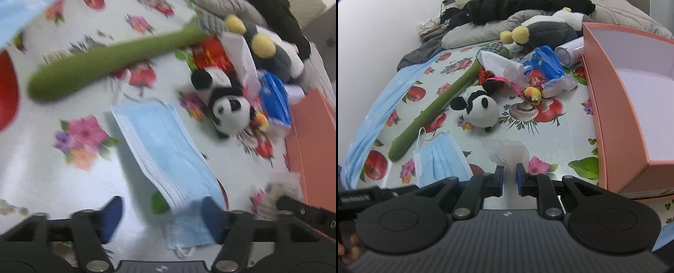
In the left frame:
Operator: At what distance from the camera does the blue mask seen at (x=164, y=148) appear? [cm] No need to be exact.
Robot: 22cm
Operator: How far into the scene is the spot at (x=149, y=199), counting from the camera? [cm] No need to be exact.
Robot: 20cm
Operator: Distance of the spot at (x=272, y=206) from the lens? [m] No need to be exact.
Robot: 0.23m
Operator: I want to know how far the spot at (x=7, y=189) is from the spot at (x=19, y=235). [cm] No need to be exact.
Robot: 10cm
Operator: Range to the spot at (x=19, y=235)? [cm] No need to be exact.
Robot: 7cm
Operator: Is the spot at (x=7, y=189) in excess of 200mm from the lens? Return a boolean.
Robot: False
